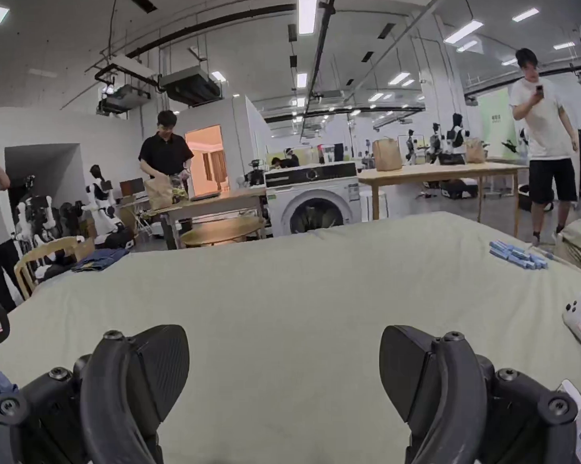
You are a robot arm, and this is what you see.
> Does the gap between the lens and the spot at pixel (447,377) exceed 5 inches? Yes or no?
No.
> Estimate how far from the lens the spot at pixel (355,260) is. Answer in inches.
~25.6 inches.
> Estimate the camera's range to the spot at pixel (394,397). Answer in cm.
~8.6 centimetres.
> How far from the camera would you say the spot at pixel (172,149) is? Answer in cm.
~185.4 centimetres.
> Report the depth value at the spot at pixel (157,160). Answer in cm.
~178.6 centimetres.
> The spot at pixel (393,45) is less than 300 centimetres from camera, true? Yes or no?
No.
